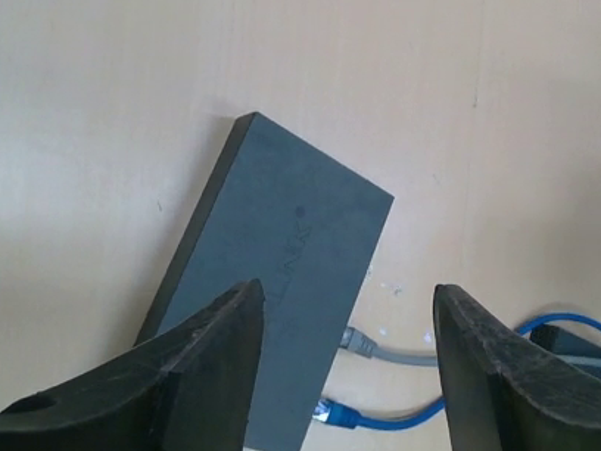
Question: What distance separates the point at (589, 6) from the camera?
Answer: 470 millimeters

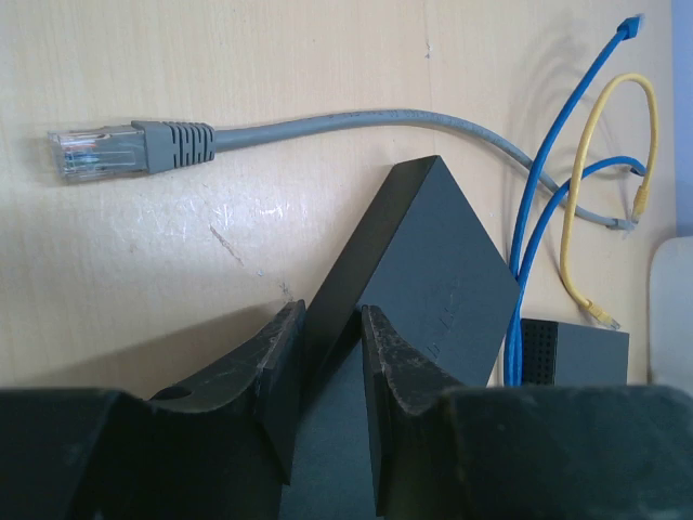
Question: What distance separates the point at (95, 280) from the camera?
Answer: 114 millimeters

